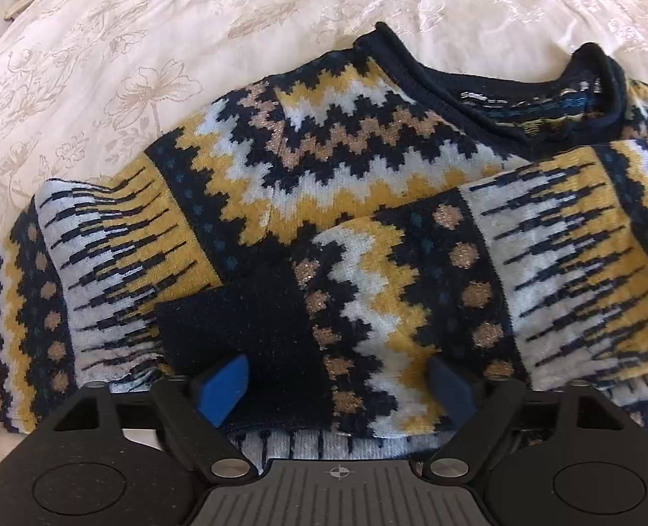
In this picture, how far from the camera is the small knitted sweater located at (x=333, y=181)?
A) 16.1 centimeters
B) 38.8 centimeters
C) 60.0 centimeters
D) 25.0 centimeters
A
Would you say the spot at (x=531, y=351) or the spot at (x=75, y=197) is farther from the camera?
A) the spot at (x=75, y=197)
B) the spot at (x=531, y=351)
A
Relative to the camera, is the spot at (x=219, y=127) nearer than the spot at (x=295, y=51)?
A) No
B) Yes
B
What is the direct line distance between the small knitted sweater located at (x=333, y=181) and the spot at (x=295, y=51)?
A) 12.4 centimeters
B) 7.6 centimeters
A
How far from the spot at (x=617, y=100) is the spot at (x=540, y=172)?
A) 16.6 centimeters
B) 9.6 centimeters
B
